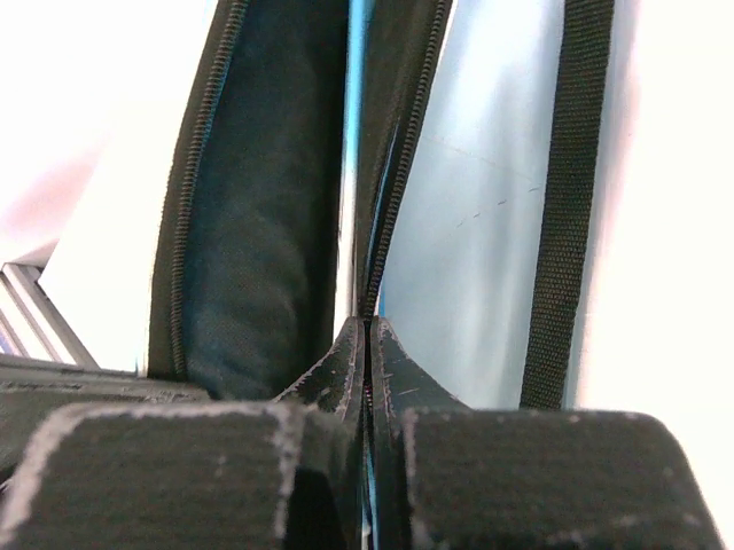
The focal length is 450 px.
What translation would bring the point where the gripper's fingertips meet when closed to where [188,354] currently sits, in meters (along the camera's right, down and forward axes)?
(-0.068, 0.012, 0.019)

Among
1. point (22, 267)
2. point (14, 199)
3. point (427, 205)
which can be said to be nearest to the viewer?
point (427, 205)

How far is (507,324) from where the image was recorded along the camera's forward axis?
0.248 m

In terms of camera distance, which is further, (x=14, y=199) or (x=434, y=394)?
(x=14, y=199)

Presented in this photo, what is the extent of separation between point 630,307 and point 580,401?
0.053m

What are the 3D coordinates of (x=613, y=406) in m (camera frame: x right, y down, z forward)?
(0.119, 0.063, 0.219)

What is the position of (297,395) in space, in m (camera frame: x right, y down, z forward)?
(-0.014, 0.022, 0.085)

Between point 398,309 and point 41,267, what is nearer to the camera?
point 398,309

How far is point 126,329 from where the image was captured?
15.05 inches

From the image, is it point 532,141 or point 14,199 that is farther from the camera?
point 14,199

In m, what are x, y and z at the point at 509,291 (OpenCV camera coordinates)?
(0.076, 0.008, 0.249)

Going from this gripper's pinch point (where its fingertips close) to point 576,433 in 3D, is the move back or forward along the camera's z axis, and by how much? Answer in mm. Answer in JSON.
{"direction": "back", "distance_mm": 117}

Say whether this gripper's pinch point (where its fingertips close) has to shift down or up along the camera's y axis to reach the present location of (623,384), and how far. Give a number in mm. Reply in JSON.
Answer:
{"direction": "down", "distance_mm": 35}

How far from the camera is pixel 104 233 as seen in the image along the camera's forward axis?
1.350 feet

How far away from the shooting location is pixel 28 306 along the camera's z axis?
1.488 feet

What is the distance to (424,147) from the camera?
282 mm

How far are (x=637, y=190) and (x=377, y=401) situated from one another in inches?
8.19

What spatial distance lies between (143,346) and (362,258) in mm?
91

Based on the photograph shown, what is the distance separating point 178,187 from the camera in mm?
154

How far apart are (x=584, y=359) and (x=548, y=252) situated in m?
0.058

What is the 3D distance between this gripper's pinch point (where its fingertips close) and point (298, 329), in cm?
4.4

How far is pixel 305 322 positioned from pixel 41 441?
5.95 inches

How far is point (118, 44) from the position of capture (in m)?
0.428

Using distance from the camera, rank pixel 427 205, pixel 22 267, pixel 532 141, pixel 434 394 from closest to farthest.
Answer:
pixel 434 394 → pixel 532 141 → pixel 427 205 → pixel 22 267

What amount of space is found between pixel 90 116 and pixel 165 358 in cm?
40.1

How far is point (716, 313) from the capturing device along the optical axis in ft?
0.664

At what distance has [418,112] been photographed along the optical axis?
143 mm
